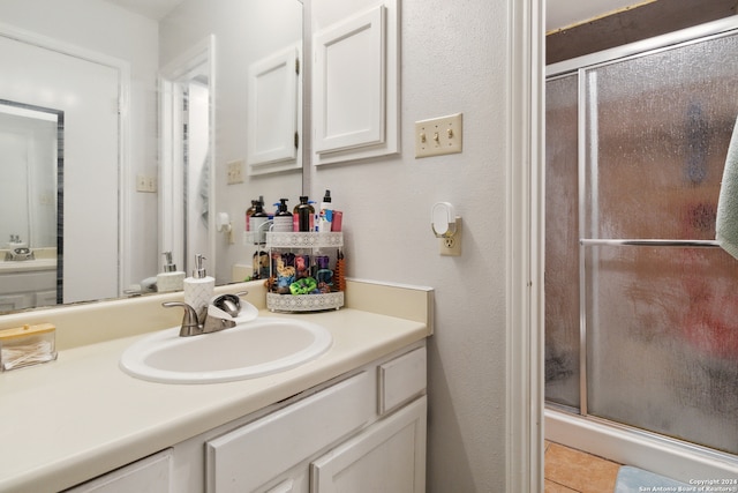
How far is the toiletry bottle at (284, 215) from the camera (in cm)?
120.3
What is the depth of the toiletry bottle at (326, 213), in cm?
118.8
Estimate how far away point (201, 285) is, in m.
0.916
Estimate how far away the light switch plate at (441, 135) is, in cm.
102.4
